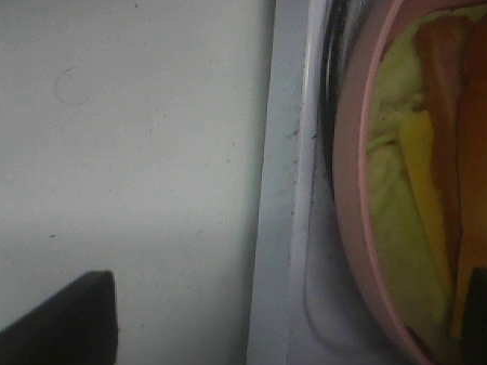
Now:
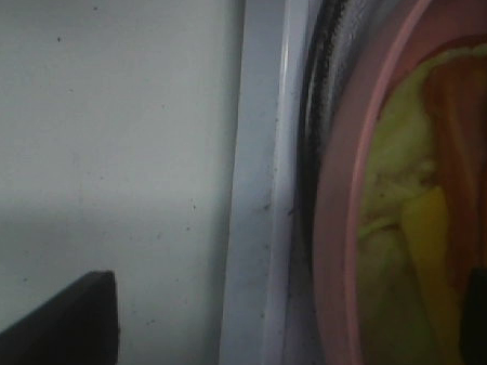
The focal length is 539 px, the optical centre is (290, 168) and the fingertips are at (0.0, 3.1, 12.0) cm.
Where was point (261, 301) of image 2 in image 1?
[291, 203]
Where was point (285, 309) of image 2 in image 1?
[309, 209]
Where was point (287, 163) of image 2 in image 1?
[311, 98]
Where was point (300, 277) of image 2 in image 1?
[320, 189]
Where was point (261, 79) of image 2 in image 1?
[291, 38]
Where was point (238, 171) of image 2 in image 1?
[271, 111]
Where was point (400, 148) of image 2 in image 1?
[398, 84]
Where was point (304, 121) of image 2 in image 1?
[325, 67]
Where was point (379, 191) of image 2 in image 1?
[382, 115]
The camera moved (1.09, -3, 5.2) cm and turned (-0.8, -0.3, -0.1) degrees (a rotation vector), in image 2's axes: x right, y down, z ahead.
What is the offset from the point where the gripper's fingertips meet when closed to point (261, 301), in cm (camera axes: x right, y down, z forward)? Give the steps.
Same point in image 1: (291, 203)
Lens distortion: small
Without the rotation = (291, 203) rotated by (0.8, 0.3, 0.1) degrees = (294, 195)
Disparity in y = 195 - 301 = -106 px
Pixels from centre = 195 - 168 = 27 px
Depth = (focal length * move down - pixels from centre * move ahead) / disparity = (539 * (-3) - 27 * 5.2) / (-106) = (-1617 - 140.4) / (-106) = -1757.4 / (-106) = 16.6 cm
Right of the camera = (x - centre x) * depth / focal length = (261 - 290) * 16.6 / 539 = -0.9 cm
Down from the camera = (y - centre y) * depth / focal length = (301 - 168) * 16.6 / 539 = 4.1 cm
From the fingertips = (right, down, depth) - fingertips = (-0.9, 4.1, 16.6) - (0.0, 3.1, 12.0) = (-0.9, 1.0, 4.6) cm
Between the fingers? no
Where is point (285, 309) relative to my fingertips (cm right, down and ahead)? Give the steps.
Same point in image 1: (309, 209)
Lens distortion: small
Without the rotation = (309, 209) rotated by (0.8, 0.3, 0.1) degrees = (312, 201)
Disparity in y = 201 - 309 = -108 px
Pixels from centre = 201 - 168 = 33 px
Depth = (focal length * move down - pixels from centre * move ahead) / disparity = (539 * (-3) - 33 * 5.2) / (-108) = (-1617 - 171.6) / (-108) = -1788.6 / (-108) = 16.6 cm
Right of the camera = (x - centre x) * depth / focal length = (285 - 290) * 16.6 / 539 = -0.2 cm
Down from the camera = (y - centre y) * depth / focal length = (309 - 168) * 16.6 / 539 = 4.3 cm
From the fingertips = (right, down, depth) - fingertips = (-0.2, 4.3, 16.6) - (0.0, 3.1, 12.0) = (-0.2, 1.2, 4.6) cm
Between the fingers? no
